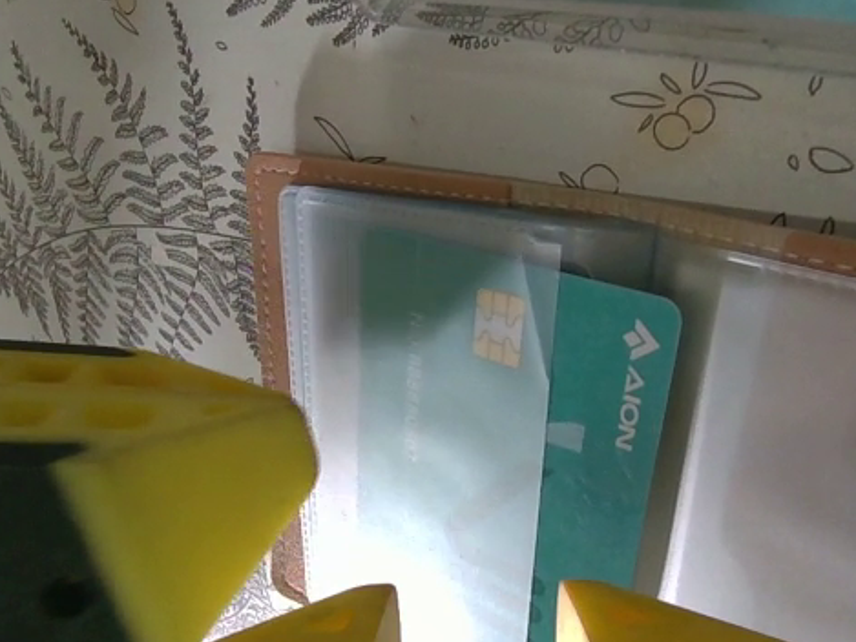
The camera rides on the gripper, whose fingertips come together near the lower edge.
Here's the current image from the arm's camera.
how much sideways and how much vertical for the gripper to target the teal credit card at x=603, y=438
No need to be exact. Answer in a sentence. For the TCP to aim directly at the teal credit card at x=603, y=438, the required in-plane correction is 2 cm to the right and 2 cm up.
